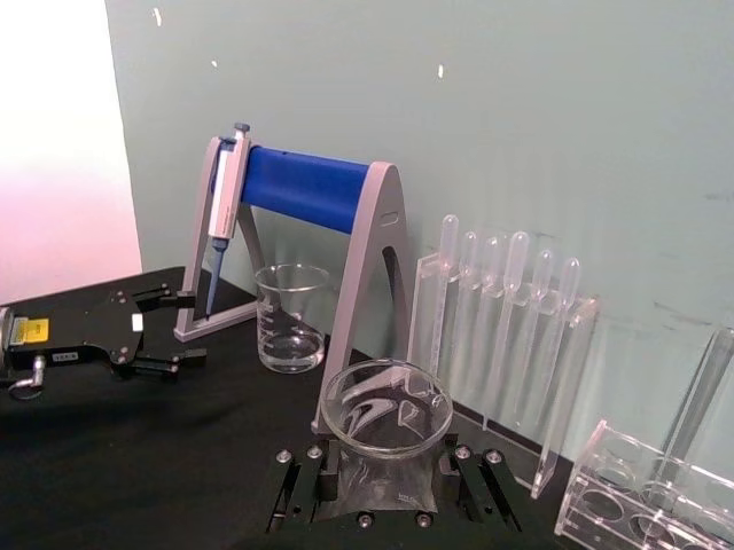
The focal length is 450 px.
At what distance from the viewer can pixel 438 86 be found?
1.493 feet

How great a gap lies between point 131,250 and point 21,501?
0.816 meters

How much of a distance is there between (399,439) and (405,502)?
0.029 metres

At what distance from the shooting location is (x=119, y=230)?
1.058 meters

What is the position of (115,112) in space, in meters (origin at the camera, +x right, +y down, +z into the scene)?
(-0.539, -0.353, 0.970)

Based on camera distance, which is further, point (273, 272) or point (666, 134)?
point (273, 272)

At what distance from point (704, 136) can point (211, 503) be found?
477 millimetres

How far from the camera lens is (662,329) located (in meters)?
0.370

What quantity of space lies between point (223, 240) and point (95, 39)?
0.679 metres

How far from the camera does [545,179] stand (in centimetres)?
40.5

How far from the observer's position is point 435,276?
0.438 meters

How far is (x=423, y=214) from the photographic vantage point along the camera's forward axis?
0.507m

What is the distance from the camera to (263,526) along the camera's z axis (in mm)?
113

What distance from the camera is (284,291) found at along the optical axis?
521mm

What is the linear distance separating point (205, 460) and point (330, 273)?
0.299 m

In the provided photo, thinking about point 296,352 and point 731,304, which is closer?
point 731,304

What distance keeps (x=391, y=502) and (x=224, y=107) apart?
70.8 centimetres

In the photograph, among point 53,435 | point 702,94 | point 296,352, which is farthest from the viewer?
point 296,352

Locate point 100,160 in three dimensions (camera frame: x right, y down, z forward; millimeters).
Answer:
(-577, -251, 981)

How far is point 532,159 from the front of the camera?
0.408 metres

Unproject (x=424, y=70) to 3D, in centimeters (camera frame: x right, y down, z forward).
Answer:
(6.2, -21.1, 46.1)

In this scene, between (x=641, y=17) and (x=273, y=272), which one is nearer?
(x=641, y=17)

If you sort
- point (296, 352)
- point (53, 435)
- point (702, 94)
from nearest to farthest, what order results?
point (702, 94) → point (53, 435) → point (296, 352)
